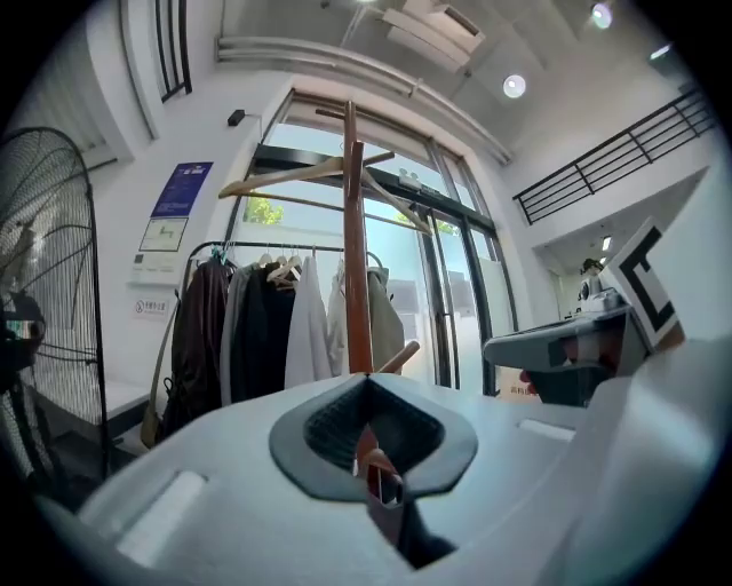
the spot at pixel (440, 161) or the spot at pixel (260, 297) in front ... the spot at pixel (260, 297)
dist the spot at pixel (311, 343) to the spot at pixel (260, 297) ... 0.24 m
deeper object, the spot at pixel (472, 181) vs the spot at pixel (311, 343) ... the spot at pixel (472, 181)
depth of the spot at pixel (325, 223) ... 1.35 m
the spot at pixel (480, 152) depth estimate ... 2.83 m
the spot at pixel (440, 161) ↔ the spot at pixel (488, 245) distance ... 1.65 m
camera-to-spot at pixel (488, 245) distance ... 2.40 m
